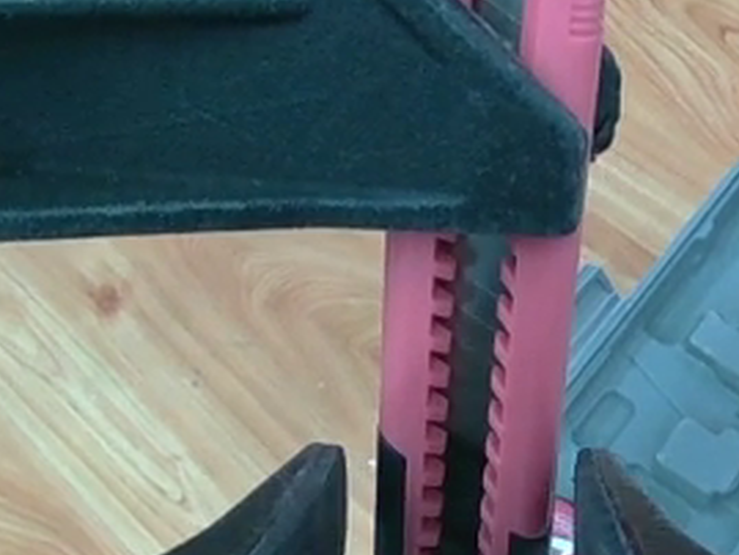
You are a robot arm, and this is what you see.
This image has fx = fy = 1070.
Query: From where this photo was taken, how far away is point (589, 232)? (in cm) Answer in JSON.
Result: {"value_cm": 42.1}
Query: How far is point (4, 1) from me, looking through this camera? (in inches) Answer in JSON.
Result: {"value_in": 4.4}
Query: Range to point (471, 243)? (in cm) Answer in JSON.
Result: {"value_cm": 12.6}
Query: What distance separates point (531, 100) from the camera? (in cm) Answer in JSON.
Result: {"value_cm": 11.0}
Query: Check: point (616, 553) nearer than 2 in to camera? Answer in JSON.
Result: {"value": false}
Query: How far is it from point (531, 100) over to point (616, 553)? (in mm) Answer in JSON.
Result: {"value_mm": 47}
